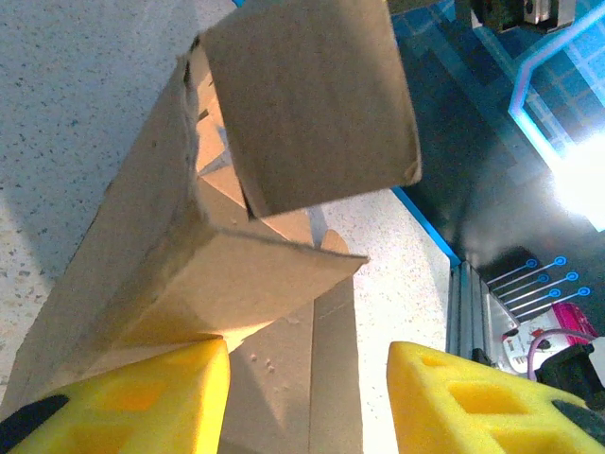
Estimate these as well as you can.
Query: Q: distance between the surface at x=445, y=303 and the surface at x=490, y=112?
1) 20.6 cm
2) 14.0 cm
3) 30.1 cm
Result: 3)
Query: Q: distance between the surface at x=35, y=126 and the surface at x=117, y=31?
1) 25.0 cm
2) 15.8 cm
Result: 2)
Query: Q: distance between the surface at x=518, y=388 and the surface at x=519, y=170?
1) 20.3 cm
2) 61.5 cm
3) 29.4 cm
4) 42.5 cm
Result: 2)
Query: What's nearer the camera in this picture, the surface at x=35, y=126 or the surface at x=490, y=112?
1) the surface at x=490, y=112
2) the surface at x=35, y=126
Result: 2)
Query: how much further back is the surface at x=519, y=170 compared to the surface at x=518, y=388
1) 94.8 cm
2) 51.9 cm
3) 173.2 cm
Result: 2)
Query: What is the depth value of the surface at x=442, y=383?
1) 2.1 cm
2) 1.2 cm
3) 6.9 cm
4) 3.8 cm
Result: 3)
Query: Depth estimate for the surface at x=117, y=31, please.
1) 34.3 cm
2) 68.2 cm
3) 135.7 cm
Result: 1)
